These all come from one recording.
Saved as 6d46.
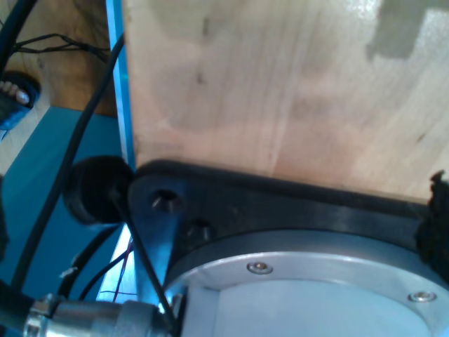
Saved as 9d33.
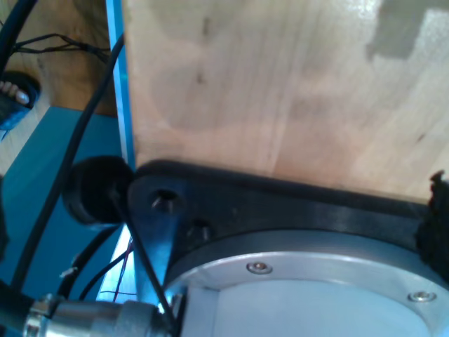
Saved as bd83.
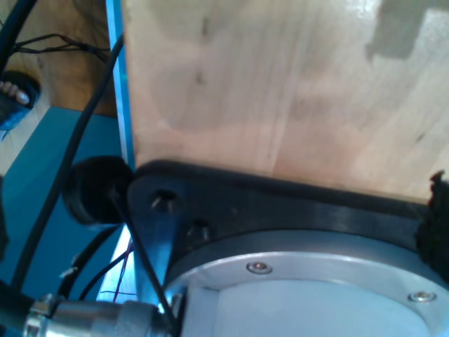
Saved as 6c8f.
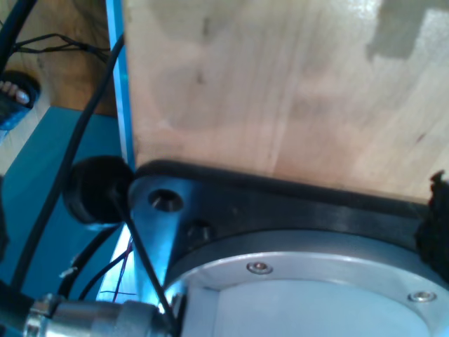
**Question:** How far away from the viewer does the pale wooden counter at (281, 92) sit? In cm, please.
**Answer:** It's about 11.1 centimetres away.

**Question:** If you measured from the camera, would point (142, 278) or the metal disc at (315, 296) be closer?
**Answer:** Pretty sure it's the metal disc at (315, 296).

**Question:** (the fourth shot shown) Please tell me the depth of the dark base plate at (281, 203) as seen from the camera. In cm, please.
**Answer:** It's roughly 13.3 centimetres from the lens.

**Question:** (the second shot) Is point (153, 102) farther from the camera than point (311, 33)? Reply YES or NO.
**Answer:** YES

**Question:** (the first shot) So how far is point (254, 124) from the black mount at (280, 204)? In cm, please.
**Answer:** Estimated: 2.9 centimetres.

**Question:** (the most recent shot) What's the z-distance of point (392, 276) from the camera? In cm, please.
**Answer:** About 13.5 centimetres from the camera.

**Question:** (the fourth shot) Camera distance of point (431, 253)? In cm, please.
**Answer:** It's about 13.0 centimetres away.

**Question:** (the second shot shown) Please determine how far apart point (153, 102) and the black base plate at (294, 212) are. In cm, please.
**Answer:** Close to 5.5 centimetres.

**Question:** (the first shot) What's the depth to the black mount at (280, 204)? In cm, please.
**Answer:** 13.4 centimetres from the camera.

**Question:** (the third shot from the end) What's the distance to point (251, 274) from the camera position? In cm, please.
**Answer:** The depth is 14.3 centimetres.

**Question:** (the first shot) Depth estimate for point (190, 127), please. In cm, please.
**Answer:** Looks like 12.3 centimetres.

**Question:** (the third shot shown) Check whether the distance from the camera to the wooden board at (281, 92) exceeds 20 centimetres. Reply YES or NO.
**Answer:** NO

